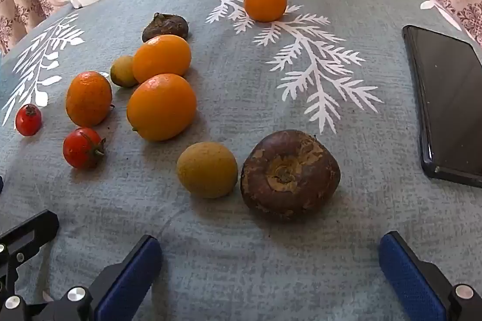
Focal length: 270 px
1. Calculate the distance from the brown fruit at 290,174 to the black phone at 463,109. [cm]
13.3 centimetres.
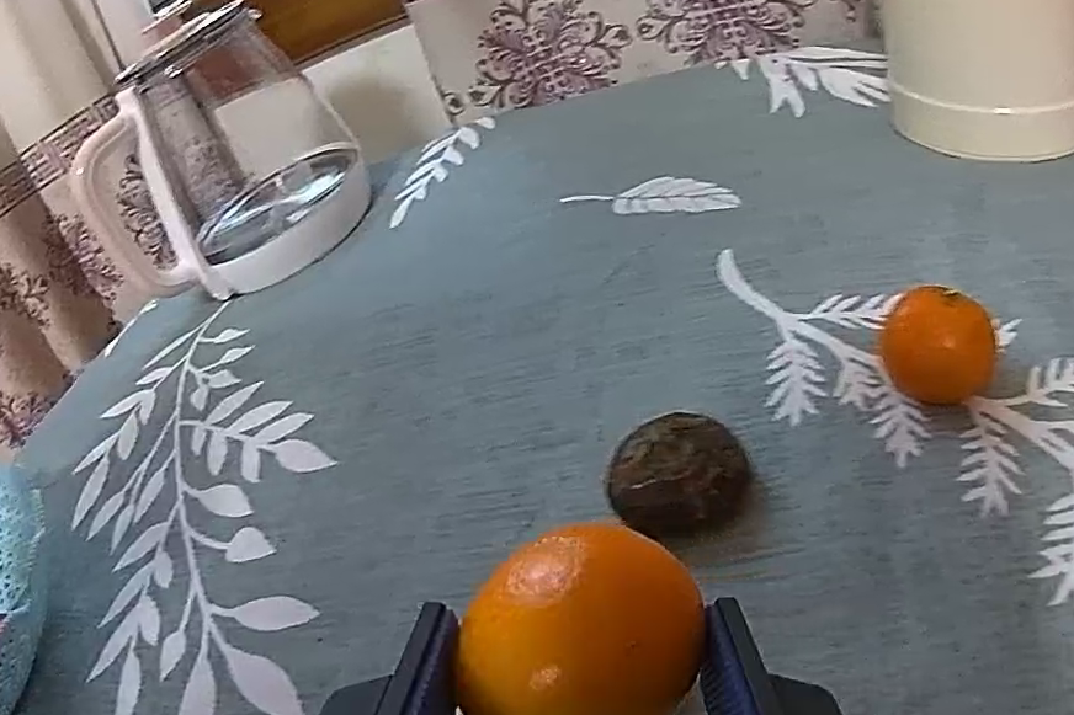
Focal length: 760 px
2. Calculate the distance from the dark fruit at 682,475 to the tangerine at 939,346. [cm]
9.0 centimetres.
